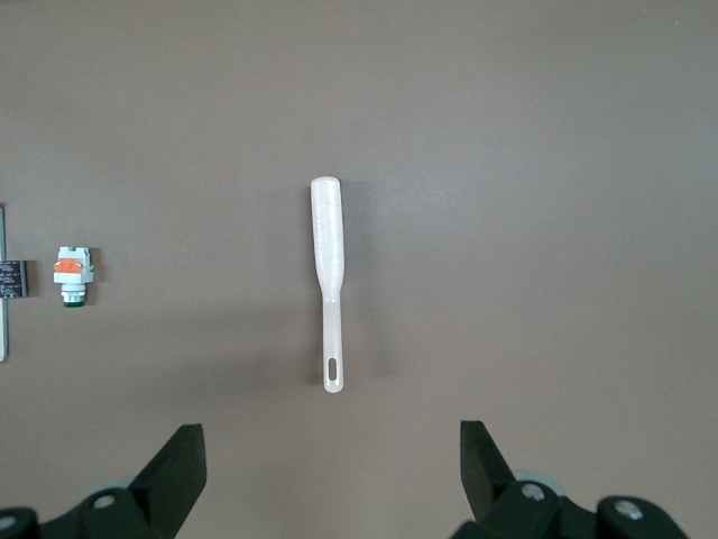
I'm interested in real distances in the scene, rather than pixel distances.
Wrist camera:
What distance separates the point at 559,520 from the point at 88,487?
74.9cm
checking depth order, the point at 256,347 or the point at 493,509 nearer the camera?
The point at 493,509
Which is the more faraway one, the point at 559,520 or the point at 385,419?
The point at 385,419
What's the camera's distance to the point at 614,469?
64.3cm
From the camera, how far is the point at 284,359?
62.7cm
